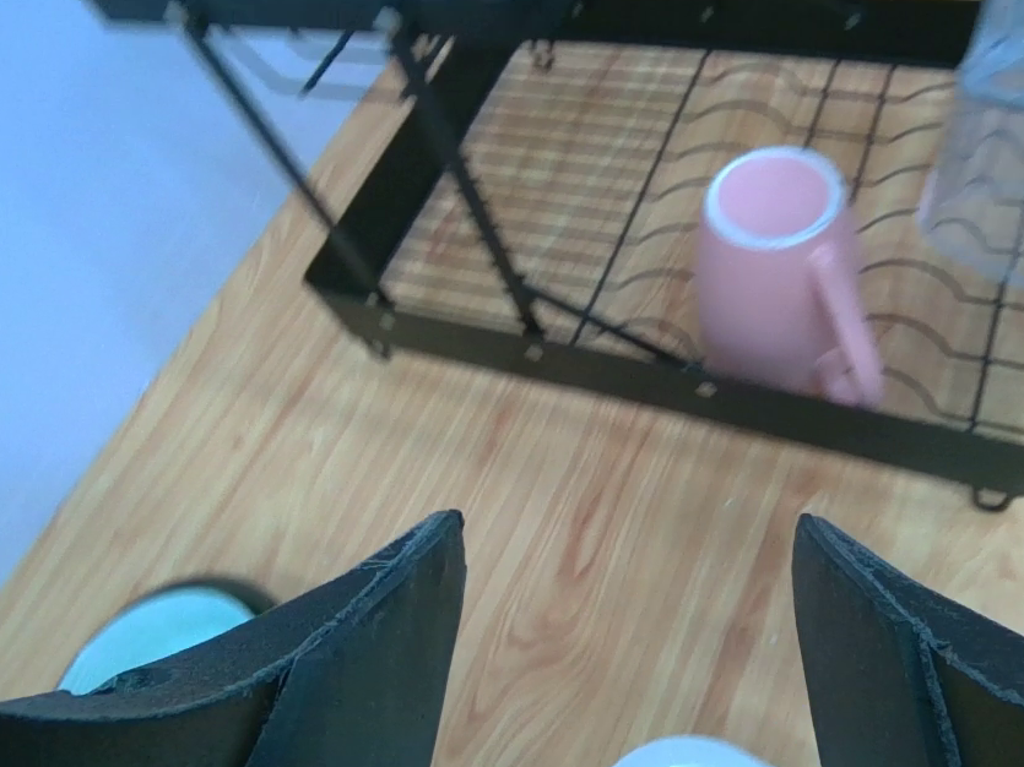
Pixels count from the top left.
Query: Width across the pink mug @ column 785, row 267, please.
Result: 0.073 metres wide.
